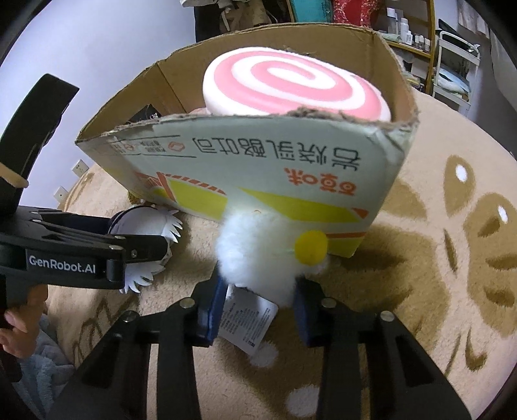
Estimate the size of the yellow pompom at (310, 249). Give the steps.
True size ≈ 1.7 cm
Opposite edges: (310, 266), (312, 230)
Size in pixels = sqrt((312 - 310)^2 + (266 - 230)^2) = 36 px
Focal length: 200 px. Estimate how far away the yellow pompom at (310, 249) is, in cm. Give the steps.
Distance from the camera = focal length * true size / size in pixels = 200 * 1.7 / 36 = 9.4 cm
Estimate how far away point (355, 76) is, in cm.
6.2
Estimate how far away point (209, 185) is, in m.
0.10
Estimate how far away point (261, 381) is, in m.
0.10
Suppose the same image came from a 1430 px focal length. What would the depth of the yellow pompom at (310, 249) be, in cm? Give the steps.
Distance from the camera = focal length * true size / size in pixels = 1430 * 1.7 / 36 = 67.5 cm
